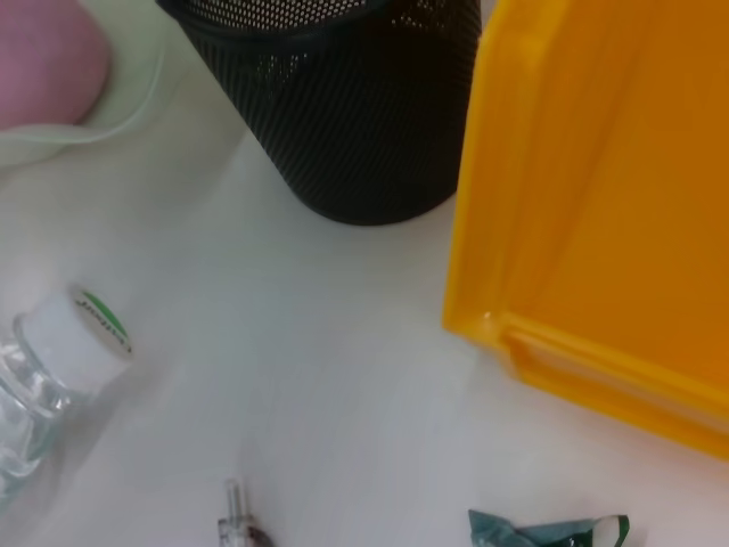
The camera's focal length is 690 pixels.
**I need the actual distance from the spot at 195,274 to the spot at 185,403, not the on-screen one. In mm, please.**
47 mm.

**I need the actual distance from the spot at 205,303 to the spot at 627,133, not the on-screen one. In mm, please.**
155 mm.

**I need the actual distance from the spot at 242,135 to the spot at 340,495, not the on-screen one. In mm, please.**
141 mm.

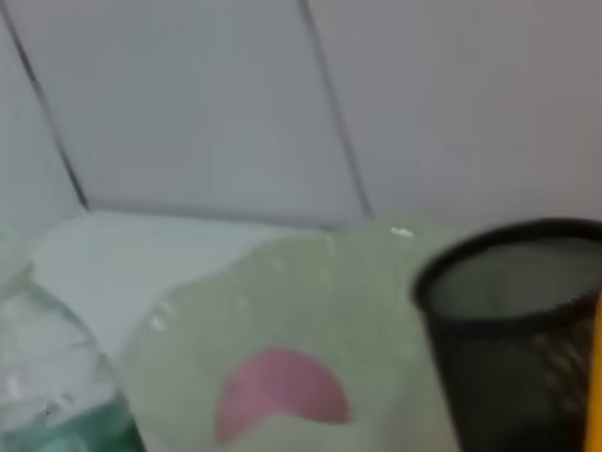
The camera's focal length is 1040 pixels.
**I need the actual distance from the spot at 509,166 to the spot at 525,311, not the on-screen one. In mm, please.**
216 mm.

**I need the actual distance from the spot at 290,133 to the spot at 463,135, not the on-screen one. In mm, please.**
160 mm.

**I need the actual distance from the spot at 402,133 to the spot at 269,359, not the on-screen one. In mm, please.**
230 mm.

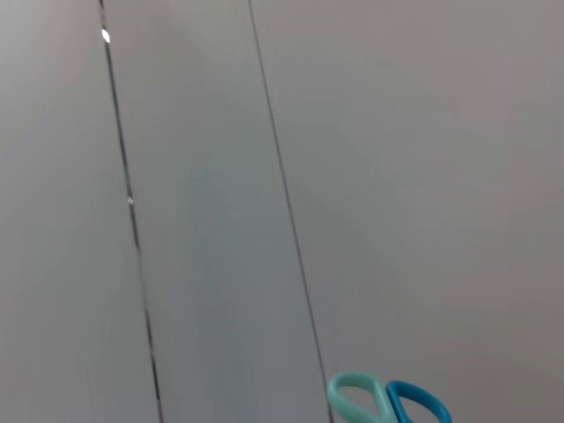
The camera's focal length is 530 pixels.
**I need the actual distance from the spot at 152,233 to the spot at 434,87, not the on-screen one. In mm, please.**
454 mm.

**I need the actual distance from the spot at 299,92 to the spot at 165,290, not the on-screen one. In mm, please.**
344 mm.

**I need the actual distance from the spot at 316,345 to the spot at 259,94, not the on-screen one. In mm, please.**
307 mm.

